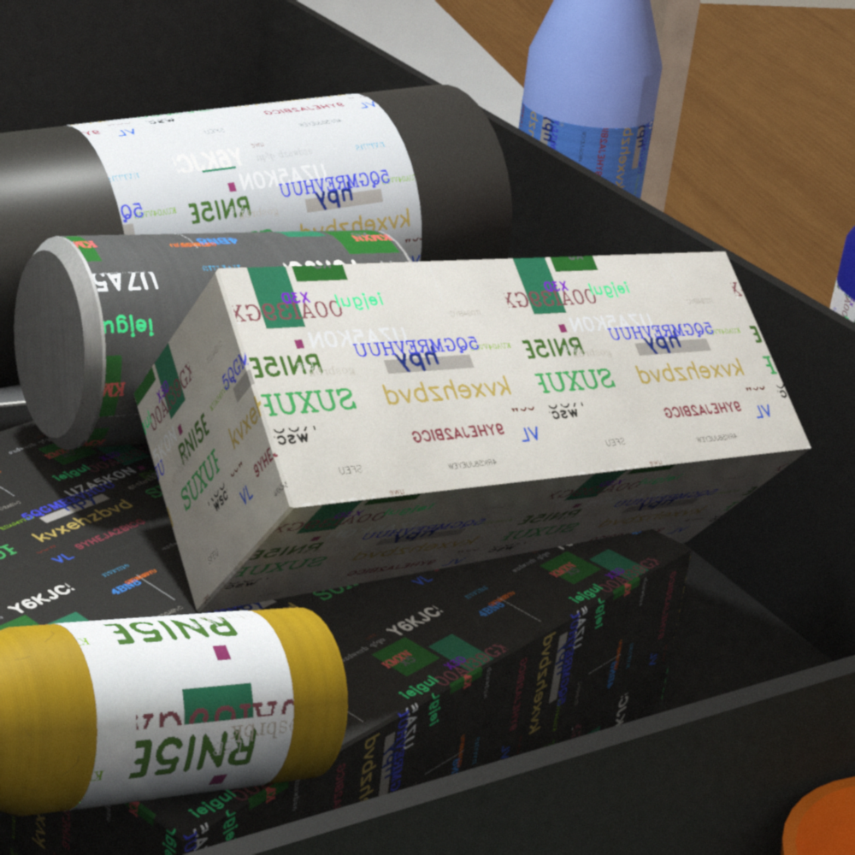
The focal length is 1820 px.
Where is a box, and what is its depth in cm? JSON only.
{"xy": [454, 415], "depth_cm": 50.1}
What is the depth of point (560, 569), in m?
0.56
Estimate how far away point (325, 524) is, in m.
0.48
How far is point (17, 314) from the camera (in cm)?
58.0
